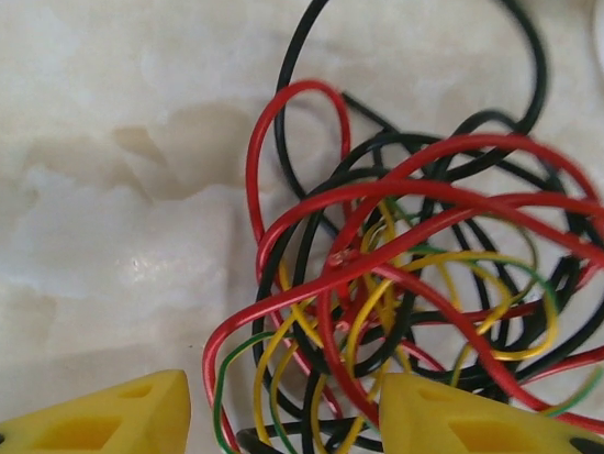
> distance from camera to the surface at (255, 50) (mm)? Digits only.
131
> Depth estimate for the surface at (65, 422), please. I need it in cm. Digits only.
6.8
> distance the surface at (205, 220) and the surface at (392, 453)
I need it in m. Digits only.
0.073
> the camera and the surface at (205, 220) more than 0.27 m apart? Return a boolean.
False
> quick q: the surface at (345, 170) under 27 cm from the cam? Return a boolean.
True
